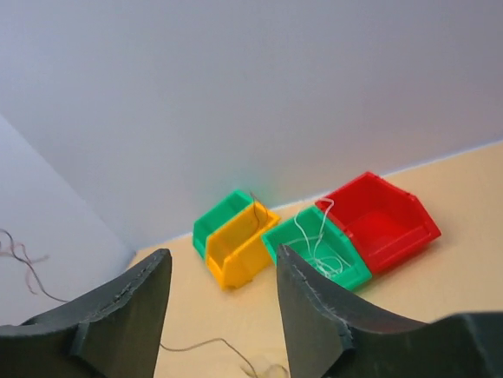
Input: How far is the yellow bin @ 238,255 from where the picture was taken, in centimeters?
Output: About 66.5 cm.
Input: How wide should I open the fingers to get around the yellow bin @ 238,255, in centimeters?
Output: About 17.9 cm.
